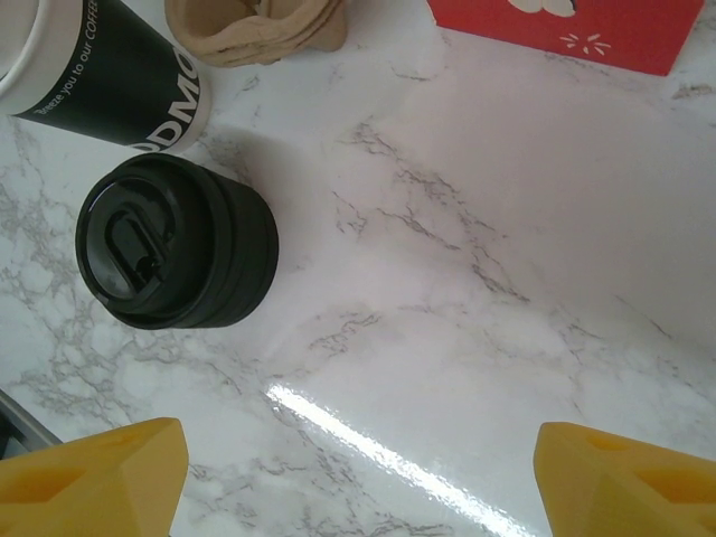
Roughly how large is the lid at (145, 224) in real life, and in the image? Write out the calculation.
Actual size ≈ 7.1 cm
Endpoints: (145, 167), (145, 316)
Size in the image = 316 − 167 = 149 px
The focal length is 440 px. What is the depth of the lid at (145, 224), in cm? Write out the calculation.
Depth = focal length × actual size ÷ size in the image = 440 × 7.1 ÷ 149 = 21.0 cm
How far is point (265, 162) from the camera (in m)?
0.26
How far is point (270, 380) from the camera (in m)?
0.24
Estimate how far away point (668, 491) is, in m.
0.07
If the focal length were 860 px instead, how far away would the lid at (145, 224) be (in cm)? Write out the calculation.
Depth = focal length × actual size ÷ size in the image = 860 × 7.1 ÷ 149 = 41.0 cm
